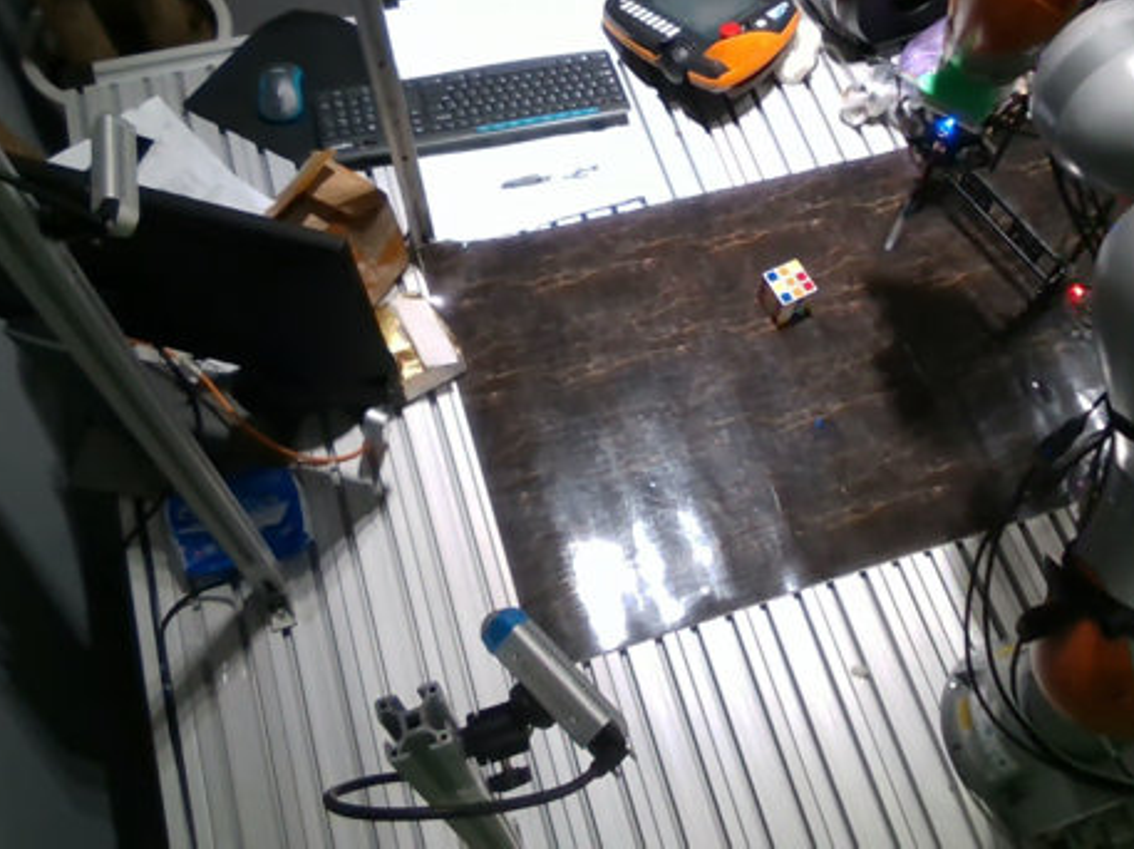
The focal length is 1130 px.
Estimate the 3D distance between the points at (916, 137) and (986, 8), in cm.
34.0
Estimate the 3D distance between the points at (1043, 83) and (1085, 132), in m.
0.07
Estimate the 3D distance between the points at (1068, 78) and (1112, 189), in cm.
9.7
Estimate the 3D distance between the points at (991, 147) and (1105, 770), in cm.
69.5
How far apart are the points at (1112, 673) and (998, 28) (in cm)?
58.5
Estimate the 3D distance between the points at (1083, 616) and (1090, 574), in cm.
3.6
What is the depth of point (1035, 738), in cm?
114.8
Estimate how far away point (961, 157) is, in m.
1.36
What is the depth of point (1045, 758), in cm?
115.0
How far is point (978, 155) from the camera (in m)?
1.32
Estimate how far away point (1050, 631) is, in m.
0.97
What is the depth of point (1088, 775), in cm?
114.5
